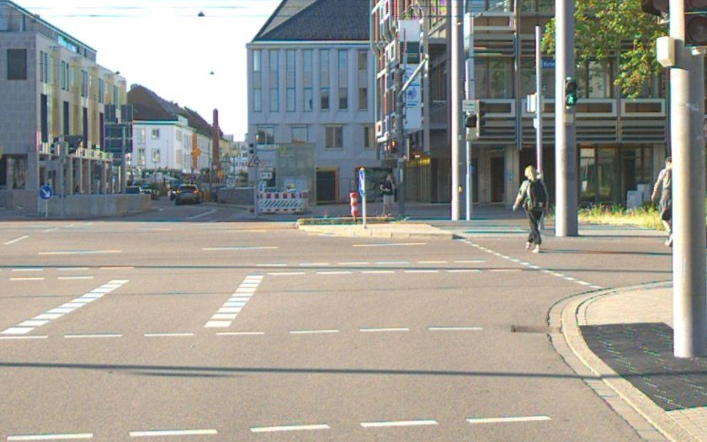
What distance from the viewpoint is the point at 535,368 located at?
10.7m

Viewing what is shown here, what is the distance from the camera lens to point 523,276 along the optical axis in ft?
64.4

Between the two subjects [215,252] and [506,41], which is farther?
[506,41]

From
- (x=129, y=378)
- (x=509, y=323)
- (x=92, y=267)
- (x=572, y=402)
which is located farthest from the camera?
(x=92, y=267)

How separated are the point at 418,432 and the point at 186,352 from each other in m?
4.01

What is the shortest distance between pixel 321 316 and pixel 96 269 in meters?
8.08

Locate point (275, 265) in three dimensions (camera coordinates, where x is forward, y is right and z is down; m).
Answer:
(22.22, -1.26, 0.69)

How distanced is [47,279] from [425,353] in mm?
9467

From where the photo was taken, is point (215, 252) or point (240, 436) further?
point (215, 252)

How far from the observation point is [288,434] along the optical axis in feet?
26.4

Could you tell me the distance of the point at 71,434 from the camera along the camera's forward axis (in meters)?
8.04

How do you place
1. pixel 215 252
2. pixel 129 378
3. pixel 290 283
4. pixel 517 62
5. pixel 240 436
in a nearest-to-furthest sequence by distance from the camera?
pixel 240 436, pixel 129 378, pixel 290 283, pixel 215 252, pixel 517 62

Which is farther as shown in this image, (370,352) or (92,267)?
(92,267)

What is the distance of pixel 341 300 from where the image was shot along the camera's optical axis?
54.0 feet

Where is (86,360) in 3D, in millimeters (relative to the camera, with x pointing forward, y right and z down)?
(11068, -2149, 1070)

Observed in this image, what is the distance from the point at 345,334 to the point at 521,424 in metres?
4.56

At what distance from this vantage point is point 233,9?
36.7m

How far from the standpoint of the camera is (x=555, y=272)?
20.4 m

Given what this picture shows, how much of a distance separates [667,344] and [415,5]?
2305 inches

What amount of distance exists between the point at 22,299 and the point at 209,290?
7.86 feet

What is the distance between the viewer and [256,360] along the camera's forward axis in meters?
11.1

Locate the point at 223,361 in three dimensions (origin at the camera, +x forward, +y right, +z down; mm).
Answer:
(11143, -1054, 1085)

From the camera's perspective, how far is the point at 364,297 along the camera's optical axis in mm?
16518
